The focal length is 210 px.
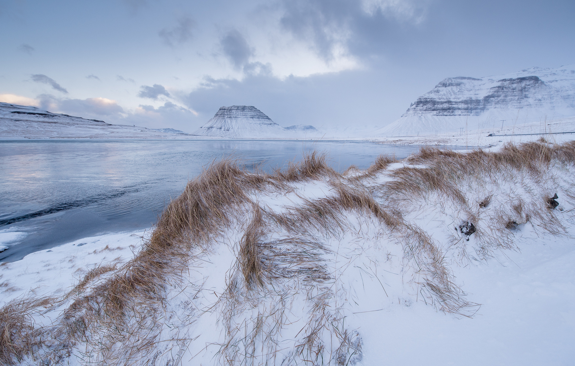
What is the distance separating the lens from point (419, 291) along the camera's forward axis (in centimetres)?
194

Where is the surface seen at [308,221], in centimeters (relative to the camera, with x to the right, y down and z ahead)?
(24, 45, 242)

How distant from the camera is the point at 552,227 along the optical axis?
2.71 meters

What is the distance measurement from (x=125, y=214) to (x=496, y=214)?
6.88m

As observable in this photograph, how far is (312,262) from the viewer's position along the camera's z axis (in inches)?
79.2

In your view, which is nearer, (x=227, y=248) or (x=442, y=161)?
(x=227, y=248)

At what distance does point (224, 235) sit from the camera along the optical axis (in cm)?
226

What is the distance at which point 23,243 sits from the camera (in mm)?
3445

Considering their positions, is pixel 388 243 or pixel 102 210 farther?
pixel 102 210

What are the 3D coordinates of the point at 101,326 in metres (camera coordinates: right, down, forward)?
(-1.47, 1.14, 1.64)

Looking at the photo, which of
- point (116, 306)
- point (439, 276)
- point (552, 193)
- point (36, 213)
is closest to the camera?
point (116, 306)

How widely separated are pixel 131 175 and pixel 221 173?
7865 mm

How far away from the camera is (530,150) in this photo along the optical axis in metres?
4.25

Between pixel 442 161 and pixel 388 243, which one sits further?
pixel 442 161

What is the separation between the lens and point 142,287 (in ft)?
6.05

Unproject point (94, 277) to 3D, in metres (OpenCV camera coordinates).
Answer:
(-2.11, 1.04, 2.26)

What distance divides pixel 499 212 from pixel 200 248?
157 inches

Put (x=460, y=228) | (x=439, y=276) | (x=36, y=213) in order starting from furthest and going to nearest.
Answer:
(x=36, y=213) → (x=460, y=228) → (x=439, y=276)

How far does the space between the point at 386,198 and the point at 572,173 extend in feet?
12.2

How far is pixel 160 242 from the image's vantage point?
2283 mm

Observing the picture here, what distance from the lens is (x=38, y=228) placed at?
3.98 meters

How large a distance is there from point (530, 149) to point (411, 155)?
2120 mm

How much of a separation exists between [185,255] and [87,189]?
700 centimetres
